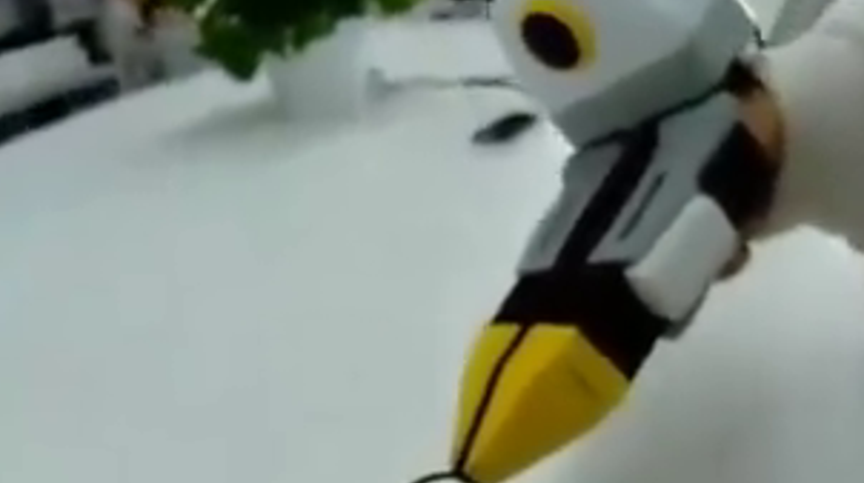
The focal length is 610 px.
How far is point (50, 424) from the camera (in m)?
0.267
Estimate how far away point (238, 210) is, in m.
0.515
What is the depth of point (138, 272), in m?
0.417
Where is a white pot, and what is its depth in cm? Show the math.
Position in the image: (321, 81)
Edge pixels: (267, 70), (367, 70)
Apparent size = 367 - 267 = 100 px
Actual size ≈ 13.5 cm
Depth = focal length * actual size / apparent size = 610 * 13.5 / 100 = 82.3 cm
